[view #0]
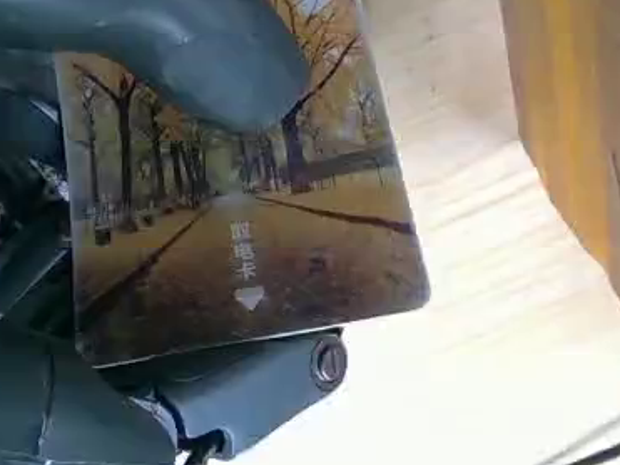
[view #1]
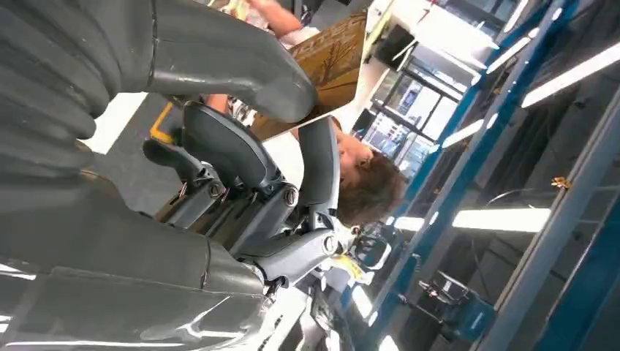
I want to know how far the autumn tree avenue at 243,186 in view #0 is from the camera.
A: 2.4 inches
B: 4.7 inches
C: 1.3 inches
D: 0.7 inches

B

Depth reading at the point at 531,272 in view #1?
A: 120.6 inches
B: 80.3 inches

B

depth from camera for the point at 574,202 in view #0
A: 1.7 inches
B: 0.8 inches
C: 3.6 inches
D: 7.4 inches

D

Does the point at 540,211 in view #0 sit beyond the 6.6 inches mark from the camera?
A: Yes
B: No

A

